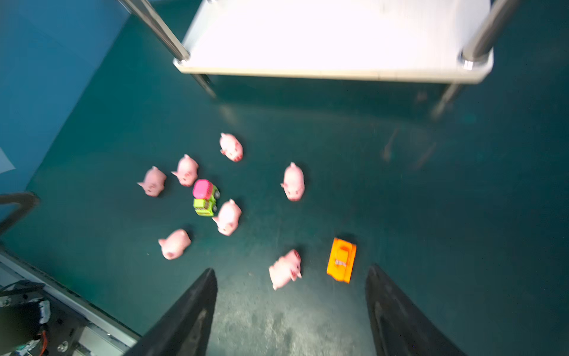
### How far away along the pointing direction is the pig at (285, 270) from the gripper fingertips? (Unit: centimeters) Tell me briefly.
10.9 centimetres along the approach axis.

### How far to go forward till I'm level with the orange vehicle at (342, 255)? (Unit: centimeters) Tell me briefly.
Roughly 11.1 centimetres ahead of the tips.

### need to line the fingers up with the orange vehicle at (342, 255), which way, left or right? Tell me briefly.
I'm going with right.

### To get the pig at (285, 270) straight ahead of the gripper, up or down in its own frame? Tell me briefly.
Go down.

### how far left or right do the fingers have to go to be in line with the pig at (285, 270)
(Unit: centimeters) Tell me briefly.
0.2 centimetres right, more or less.

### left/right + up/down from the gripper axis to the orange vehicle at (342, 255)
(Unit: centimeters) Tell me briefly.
Move the gripper 7.3 centimetres right and 11.9 centimetres down.

